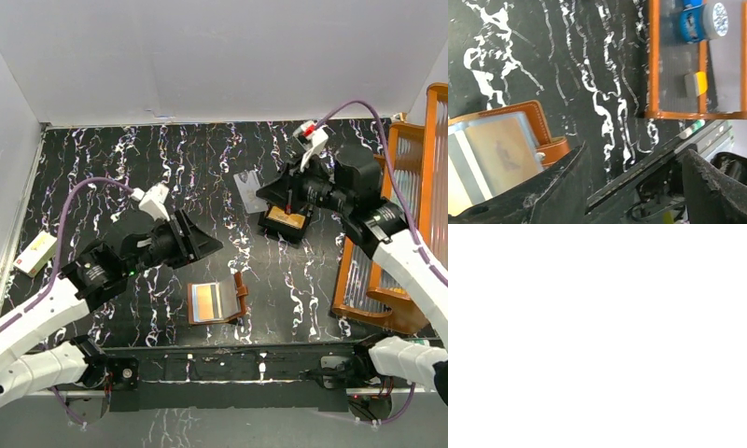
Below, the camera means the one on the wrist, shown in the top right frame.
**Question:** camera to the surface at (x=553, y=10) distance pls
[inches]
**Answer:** It's about 15.0 in away.

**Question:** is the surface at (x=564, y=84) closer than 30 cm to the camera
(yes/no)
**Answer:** No

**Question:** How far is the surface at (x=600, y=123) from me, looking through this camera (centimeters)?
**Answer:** It's 43.5 cm away.

